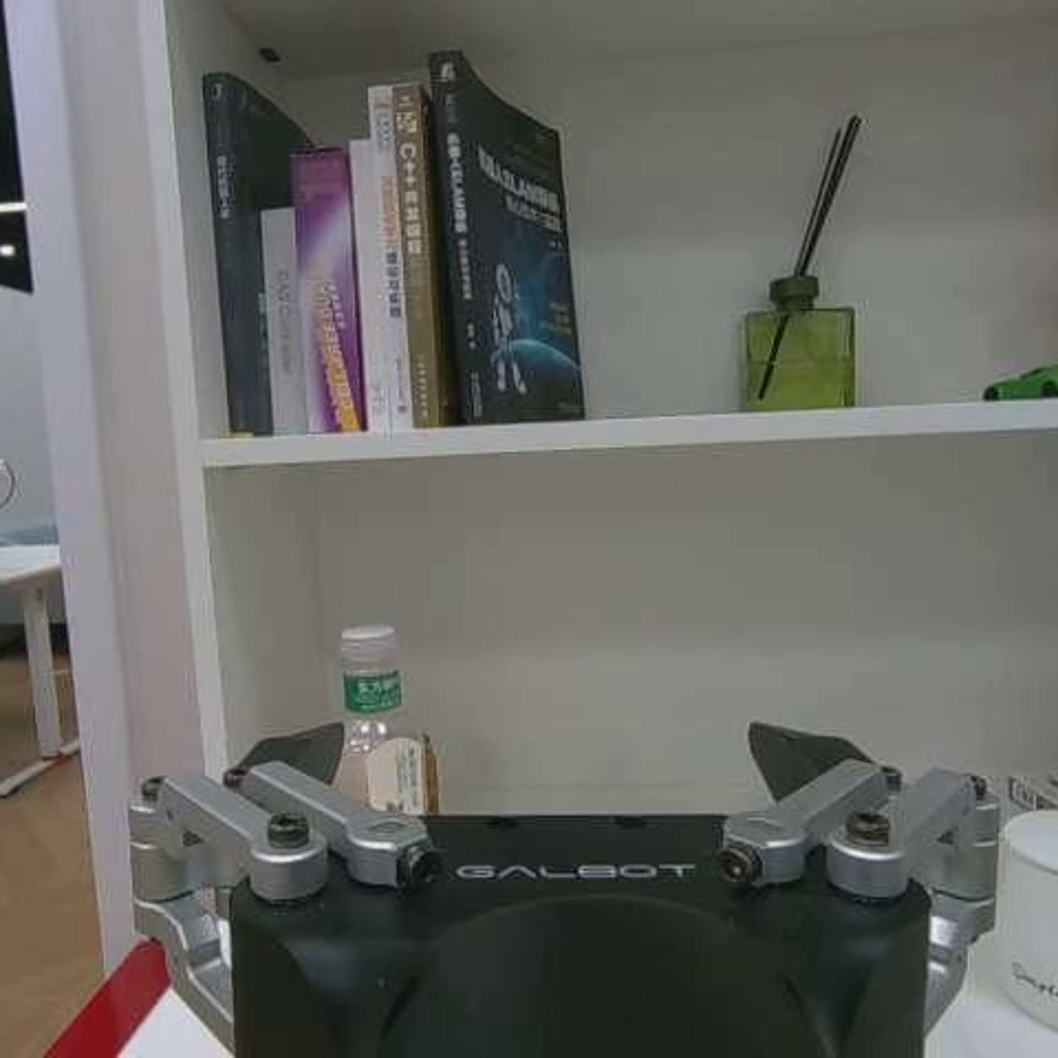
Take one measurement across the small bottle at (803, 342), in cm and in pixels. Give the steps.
True size ≈ 9.1 cm
Edges: (746, 342), (854, 342)
Size in pixels = 854 - 746 = 108 px
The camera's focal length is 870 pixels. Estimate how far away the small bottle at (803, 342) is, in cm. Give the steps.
Depth = focal length * true size / size in pixels = 870 * 9.1 / 108 = 73.3 cm
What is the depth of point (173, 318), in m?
0.515
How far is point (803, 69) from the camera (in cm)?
74.5
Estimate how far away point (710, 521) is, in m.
0.803
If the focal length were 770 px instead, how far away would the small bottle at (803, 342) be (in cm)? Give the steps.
Depth = focal length * true size / size in pixels = 770 * 9.1 / 108 = 64.9 cm
